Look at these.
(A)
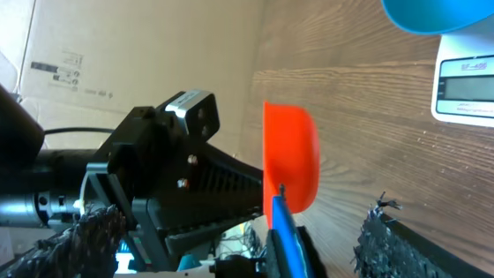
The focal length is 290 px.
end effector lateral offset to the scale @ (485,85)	right 215 millimetres
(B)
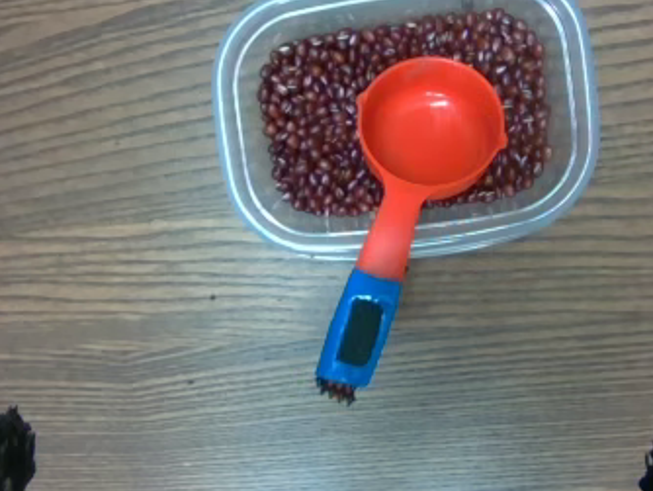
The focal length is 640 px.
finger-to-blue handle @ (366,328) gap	162 millimetres
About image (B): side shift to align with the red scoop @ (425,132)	right 34 millimetres
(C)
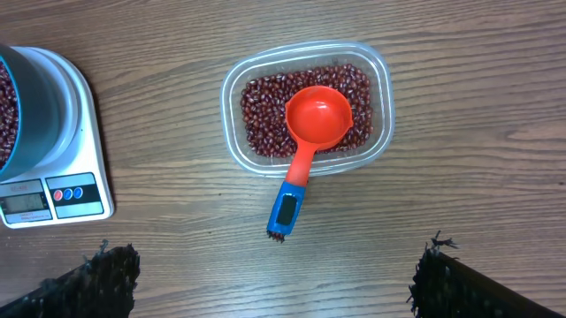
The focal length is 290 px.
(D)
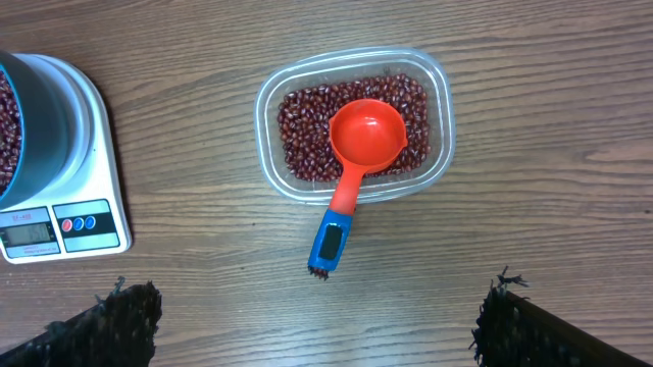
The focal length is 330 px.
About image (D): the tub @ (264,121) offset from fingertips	left 50 millimetres, then up 2 millimetres, then forward 199 millimetres
